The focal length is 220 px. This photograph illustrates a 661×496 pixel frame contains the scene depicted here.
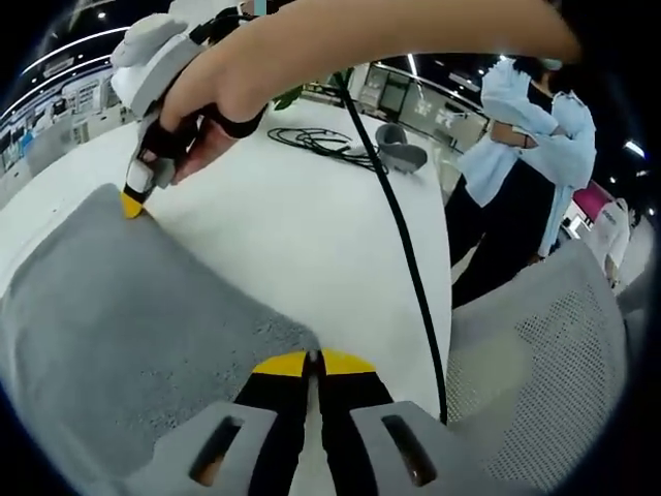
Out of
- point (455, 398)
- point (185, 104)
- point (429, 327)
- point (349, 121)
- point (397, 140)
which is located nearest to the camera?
point (185, 104)

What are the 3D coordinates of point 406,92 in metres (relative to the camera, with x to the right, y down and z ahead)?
(2.347, -4.401, 4.535)

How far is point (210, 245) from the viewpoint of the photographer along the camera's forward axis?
19.9cm

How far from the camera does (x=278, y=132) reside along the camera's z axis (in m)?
0.52

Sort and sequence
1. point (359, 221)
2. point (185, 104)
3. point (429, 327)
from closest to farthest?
point (185, 104), point (429, 327), point (359, 221)

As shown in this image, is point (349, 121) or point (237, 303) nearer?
point (237, 303)

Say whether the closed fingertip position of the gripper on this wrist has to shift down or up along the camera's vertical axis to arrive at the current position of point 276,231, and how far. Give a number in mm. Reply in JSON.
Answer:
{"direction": "up", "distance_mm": 72}

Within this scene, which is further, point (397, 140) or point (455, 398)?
point (397, 140)

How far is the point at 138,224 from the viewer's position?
167 millimetres

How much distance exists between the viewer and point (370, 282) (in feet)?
0.69

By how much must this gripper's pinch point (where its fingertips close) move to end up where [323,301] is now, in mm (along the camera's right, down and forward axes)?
(4, -8, 60)

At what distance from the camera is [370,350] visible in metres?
0.16

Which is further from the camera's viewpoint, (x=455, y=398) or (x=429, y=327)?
(x=429, y=327)

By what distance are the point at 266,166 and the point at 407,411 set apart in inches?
14.94

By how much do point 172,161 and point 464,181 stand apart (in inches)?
30.25

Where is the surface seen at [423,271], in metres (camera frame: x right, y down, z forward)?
(0.124, 0.023, 0.244)

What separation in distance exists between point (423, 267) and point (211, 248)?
0.794ft

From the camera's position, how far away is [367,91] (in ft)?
15.99

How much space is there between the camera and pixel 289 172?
1.157 ft

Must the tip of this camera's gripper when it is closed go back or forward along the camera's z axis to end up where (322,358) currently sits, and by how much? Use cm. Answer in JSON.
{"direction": "back", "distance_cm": 2.4}

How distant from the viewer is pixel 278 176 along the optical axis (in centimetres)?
33.2

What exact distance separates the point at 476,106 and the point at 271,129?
6723mm

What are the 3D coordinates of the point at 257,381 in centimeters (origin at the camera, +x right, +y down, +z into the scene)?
(-2.6, 5.3, 7.6)

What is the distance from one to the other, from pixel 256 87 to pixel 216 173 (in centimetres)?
24.5

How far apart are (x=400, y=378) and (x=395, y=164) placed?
0.47m

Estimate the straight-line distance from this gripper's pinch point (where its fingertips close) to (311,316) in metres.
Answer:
0.05

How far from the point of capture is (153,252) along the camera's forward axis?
152 millimetres
